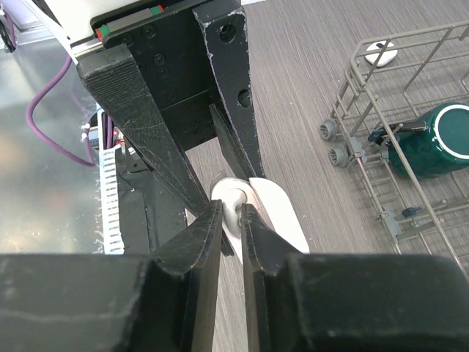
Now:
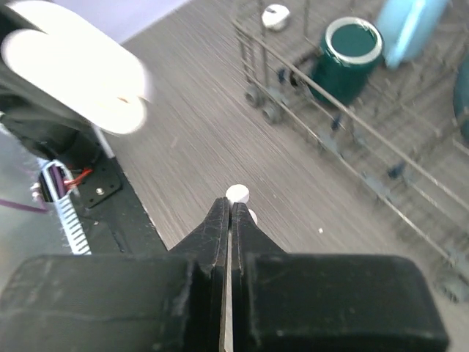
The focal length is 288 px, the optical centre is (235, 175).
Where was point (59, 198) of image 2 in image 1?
[105, 148]
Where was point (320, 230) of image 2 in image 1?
hidden
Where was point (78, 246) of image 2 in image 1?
[108, 205]
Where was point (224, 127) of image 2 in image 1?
[287, 147]
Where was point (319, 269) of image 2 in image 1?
on the gripper
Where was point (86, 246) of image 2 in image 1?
[116, 208]
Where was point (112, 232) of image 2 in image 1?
[145, 206]
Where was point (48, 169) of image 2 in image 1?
[103, 113]
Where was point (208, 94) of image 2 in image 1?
[283, 105]
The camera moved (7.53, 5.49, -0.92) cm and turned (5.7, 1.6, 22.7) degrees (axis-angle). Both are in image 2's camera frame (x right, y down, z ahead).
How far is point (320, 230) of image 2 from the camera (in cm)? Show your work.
Match in image 1: hidden, so can't triangulate
Depth by eye ≈ 38.7 cm
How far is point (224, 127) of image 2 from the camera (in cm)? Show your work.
Match in image 1: (287, 147)
Lens distortion: small
With the camera's turn undone = (287, 147) rotated by (-5.7, -1.6, -22.7) degrees = (269, 159)
Disparity in x = 269 − 224 = 45 px
Pixels from centre = 269 − 235 = 34 px
Depth = (focal length × move right − pixels from centre × move ahead) ÷ disparity = (288 × 7.53 − 34 × (-0.92)) ÷ 45 = (2168.64 − (-31.28)) ÷ 45 = 2199.92 ÷ 45 = 48.9 cm
